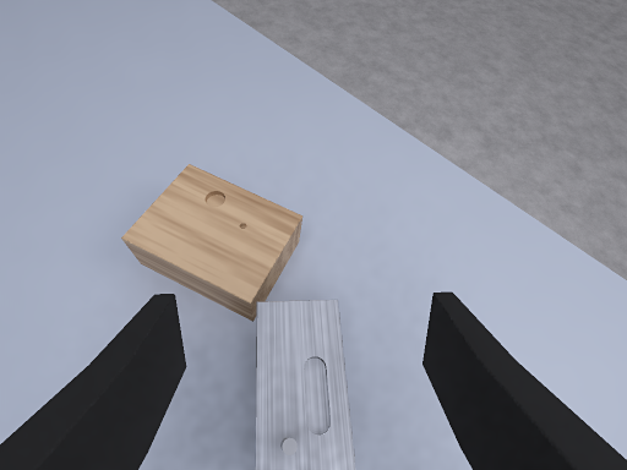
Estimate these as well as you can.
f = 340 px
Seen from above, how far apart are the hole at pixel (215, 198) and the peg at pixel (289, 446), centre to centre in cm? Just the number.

14.7

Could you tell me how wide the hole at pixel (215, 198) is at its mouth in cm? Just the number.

1.3

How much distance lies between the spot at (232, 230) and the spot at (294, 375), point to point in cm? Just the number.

9.7

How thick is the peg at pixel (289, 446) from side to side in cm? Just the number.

0.6

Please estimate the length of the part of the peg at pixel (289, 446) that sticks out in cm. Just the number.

2.3

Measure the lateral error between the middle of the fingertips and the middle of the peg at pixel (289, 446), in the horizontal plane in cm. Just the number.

2.8

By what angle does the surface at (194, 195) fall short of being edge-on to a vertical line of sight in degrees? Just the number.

90

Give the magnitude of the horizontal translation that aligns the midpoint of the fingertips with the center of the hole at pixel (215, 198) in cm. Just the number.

12.1

